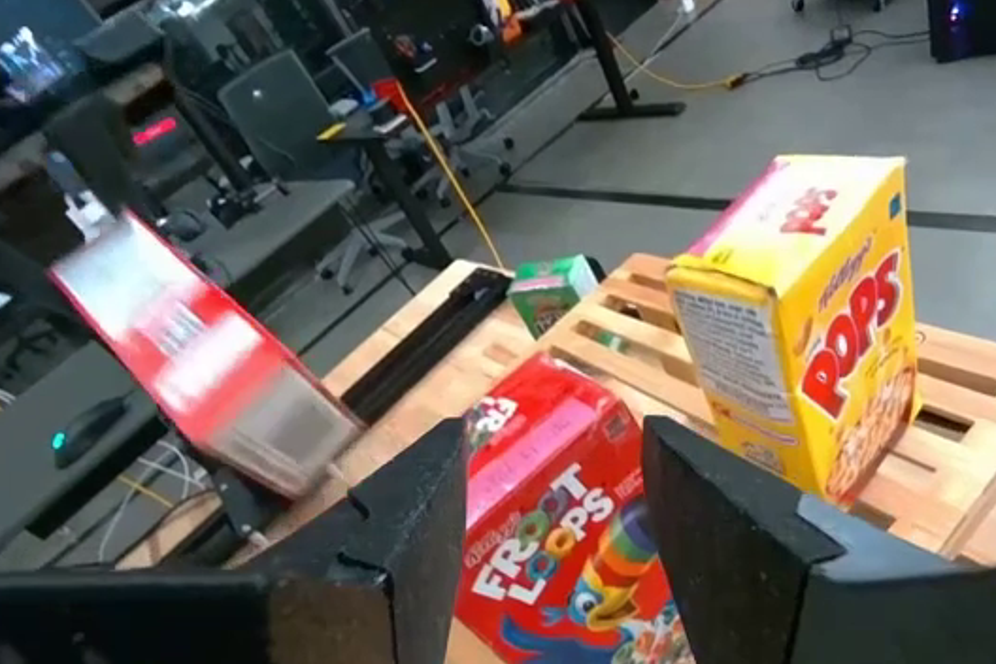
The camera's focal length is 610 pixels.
- Toward the red box at 564,600 in the image: is the yellow cereal box at 791,280 moved up or down?
= down
- Which way should the gripper move sideways to get away from the yellow cereal box at 791,280, left or right?
= left
- State whether the yellow cereal box at 791,280 lies to the right or left of the red box at 564,600 as seen in the image.
= right
